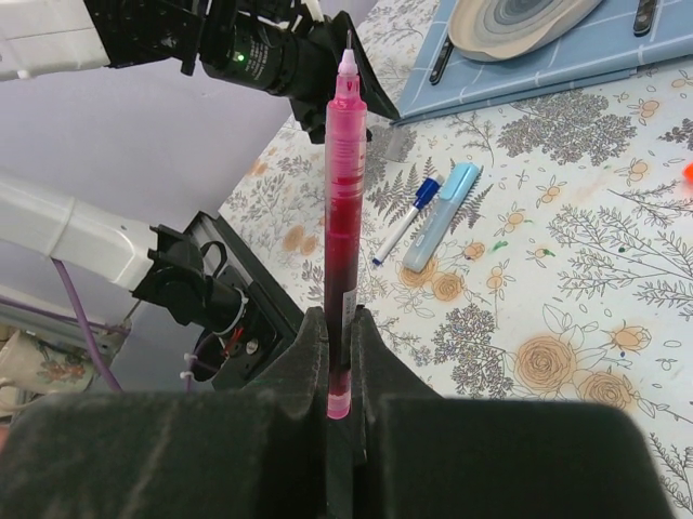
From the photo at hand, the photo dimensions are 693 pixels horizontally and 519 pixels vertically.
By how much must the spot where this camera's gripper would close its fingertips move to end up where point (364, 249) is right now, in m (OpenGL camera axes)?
(0.021, 0.036, -0.318)

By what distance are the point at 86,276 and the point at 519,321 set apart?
0.723 metres

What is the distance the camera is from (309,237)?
54.6 cm

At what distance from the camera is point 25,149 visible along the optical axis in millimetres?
621

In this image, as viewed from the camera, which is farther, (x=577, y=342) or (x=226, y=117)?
(x=226, y=117)

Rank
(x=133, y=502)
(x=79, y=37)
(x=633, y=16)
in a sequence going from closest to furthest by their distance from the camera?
(x=133, y=502) < (x=79, y=37) < (x=633, y=16)

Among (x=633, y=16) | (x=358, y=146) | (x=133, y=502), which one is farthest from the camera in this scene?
(x=633, y=16)

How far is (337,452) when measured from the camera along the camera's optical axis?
369mm

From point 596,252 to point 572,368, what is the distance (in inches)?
3.45

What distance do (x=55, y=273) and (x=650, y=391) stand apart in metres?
0.815

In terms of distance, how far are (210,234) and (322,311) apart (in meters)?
0.654

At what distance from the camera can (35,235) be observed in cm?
38.1

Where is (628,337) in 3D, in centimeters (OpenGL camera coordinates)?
(18.0, -4.7, -26.9)

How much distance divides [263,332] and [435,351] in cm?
23.1

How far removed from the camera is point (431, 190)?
43.3cm

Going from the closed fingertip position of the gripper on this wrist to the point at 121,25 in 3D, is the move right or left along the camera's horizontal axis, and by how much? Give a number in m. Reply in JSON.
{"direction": "left", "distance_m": 0.161}

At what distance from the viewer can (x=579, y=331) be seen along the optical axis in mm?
289

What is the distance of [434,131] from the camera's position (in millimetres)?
485

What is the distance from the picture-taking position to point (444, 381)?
33.6 centimetres

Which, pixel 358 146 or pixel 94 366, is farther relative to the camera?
pixel 94 366

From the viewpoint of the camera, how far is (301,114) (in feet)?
1.433

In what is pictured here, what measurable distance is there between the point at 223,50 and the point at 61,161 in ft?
1.514

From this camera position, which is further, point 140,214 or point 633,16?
point 140,214

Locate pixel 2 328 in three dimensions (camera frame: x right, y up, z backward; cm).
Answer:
(-59.7, -11.1, -72.9)

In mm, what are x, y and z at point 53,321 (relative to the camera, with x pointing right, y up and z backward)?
(-500, -98, -717)

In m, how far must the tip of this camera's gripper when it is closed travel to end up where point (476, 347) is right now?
0.214

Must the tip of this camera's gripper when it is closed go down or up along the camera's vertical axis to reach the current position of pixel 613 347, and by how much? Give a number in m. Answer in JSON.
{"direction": "down", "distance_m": 0.035}
